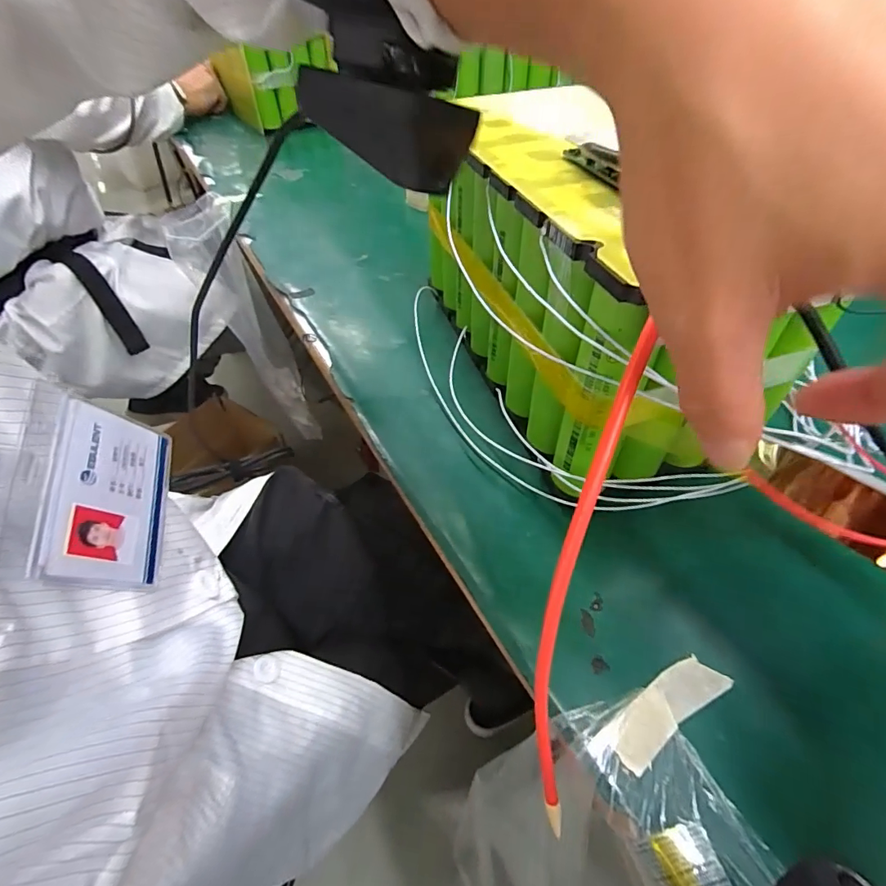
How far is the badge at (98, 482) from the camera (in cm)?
25.4
